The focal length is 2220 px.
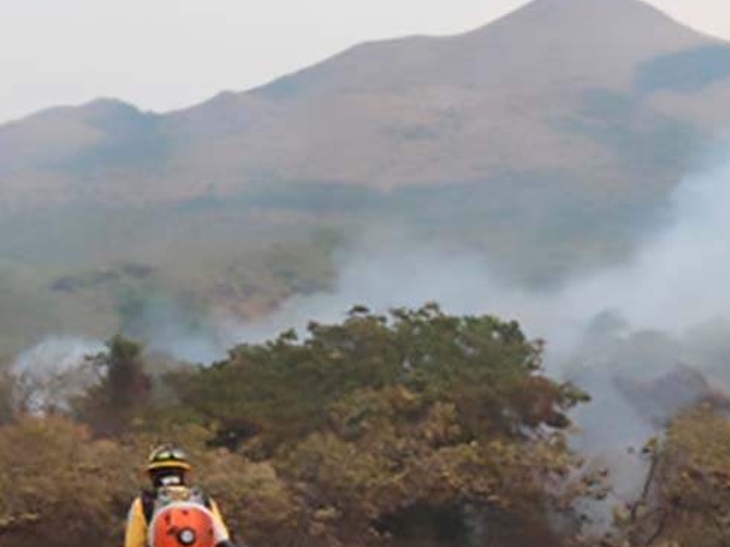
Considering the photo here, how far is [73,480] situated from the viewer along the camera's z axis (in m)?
38.7

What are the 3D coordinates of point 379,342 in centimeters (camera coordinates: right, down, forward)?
(42, 194, 6206)

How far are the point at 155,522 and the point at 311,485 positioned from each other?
22619 mm

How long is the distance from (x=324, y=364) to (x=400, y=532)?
9170 millimetres

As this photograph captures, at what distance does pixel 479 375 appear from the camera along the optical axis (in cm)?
6044

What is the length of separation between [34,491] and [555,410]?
23.5 m

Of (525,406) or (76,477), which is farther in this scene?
(525,406)

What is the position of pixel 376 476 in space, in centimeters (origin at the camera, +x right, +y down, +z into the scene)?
(22, 371, 4046)

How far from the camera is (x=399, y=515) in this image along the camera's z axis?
5211 centimetres

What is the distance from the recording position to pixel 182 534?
17.8 metres

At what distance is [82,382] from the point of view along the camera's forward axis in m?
66.4

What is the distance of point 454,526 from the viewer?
51.5m

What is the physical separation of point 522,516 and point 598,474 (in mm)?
3768

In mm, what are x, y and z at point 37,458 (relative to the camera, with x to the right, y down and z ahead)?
(-5986, 3390, 40619)

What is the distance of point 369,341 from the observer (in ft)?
203

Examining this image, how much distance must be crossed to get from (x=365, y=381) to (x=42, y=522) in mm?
21896

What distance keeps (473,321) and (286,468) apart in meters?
23.5

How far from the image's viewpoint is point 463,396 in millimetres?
56215

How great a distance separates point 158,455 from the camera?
18177 mm
